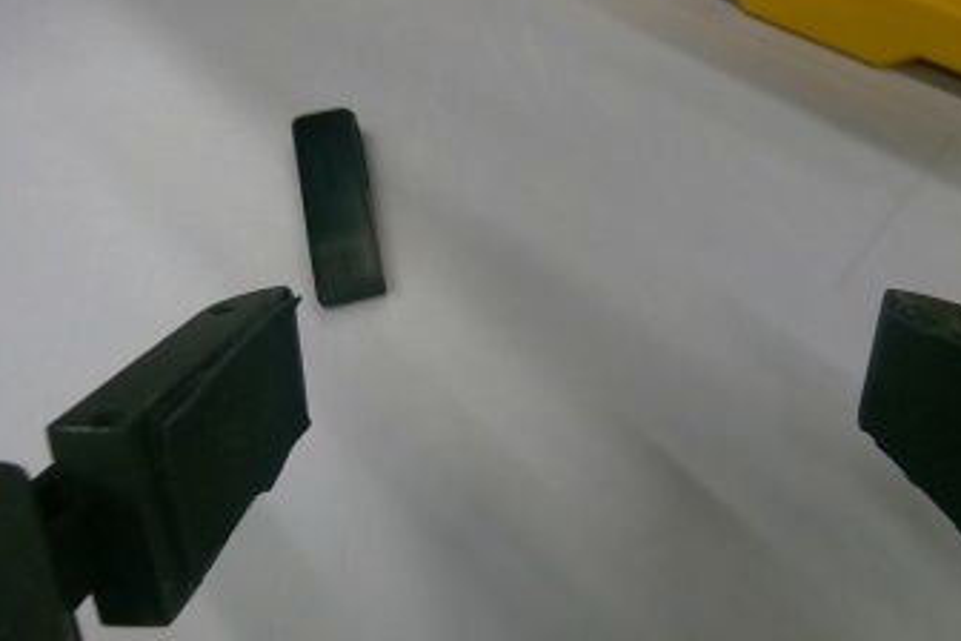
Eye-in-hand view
**Question:** How far from the camera would you say the small black block is (millimeters)? Just the number.
**Answer:** 156

**Question:** Is the width of the small black block above 30 millimeters?
**Answer:** no

